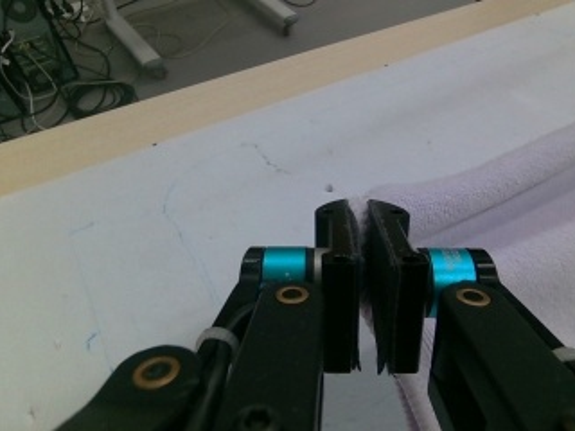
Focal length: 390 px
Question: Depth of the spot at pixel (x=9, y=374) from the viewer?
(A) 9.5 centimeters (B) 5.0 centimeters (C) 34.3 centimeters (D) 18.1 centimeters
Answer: (D)

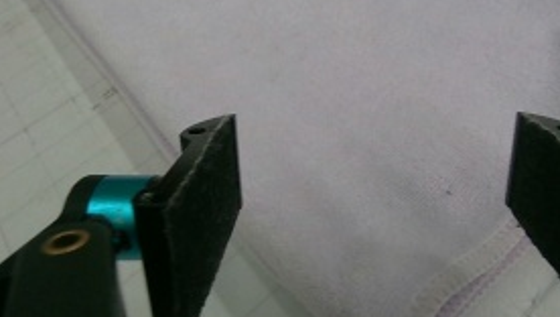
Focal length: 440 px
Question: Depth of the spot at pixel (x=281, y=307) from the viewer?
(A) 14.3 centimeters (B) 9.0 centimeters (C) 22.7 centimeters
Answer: (A)

